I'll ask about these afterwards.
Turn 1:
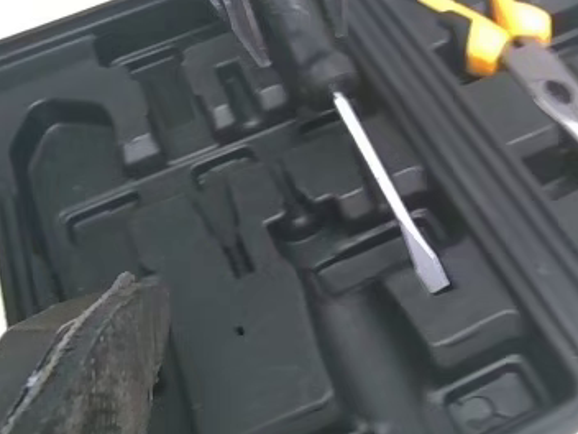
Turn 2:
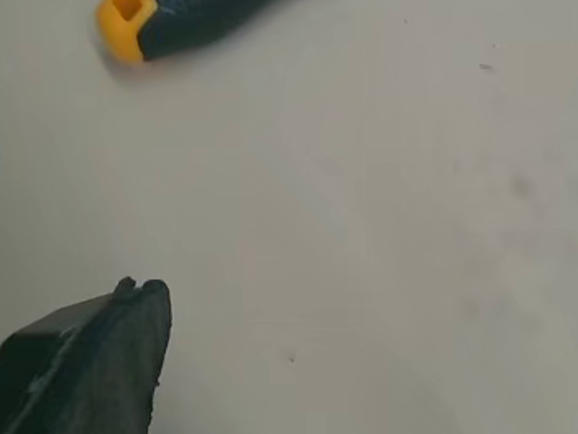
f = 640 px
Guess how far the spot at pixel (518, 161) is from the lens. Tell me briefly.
The depth is 194 mm.
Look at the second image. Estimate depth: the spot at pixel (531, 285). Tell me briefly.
That's 178 mm.
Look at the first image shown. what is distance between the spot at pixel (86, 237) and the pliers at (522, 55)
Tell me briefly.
Roughly 171 mm in a straight line.
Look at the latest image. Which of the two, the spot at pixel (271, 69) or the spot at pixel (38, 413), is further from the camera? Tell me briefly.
The spot at pixel (271, 69) is deeper.
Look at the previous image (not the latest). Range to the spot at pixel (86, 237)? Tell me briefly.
232 mm from the camera.
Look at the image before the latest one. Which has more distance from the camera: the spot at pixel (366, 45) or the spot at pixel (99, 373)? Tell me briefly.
The spot at pixel (366, 45), by depth.
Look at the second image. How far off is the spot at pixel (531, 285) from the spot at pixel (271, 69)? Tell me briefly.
About 103 mm, straight-line.
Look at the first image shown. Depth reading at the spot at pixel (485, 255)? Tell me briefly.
It's roughly 192 mm from the lens.
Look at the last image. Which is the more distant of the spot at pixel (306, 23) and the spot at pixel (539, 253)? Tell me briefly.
I'd go with the spot at pixel (306, 23).
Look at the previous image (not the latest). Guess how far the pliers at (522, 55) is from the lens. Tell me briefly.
Close to 231 mm.
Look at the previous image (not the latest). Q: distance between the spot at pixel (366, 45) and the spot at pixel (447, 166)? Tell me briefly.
~62 mm
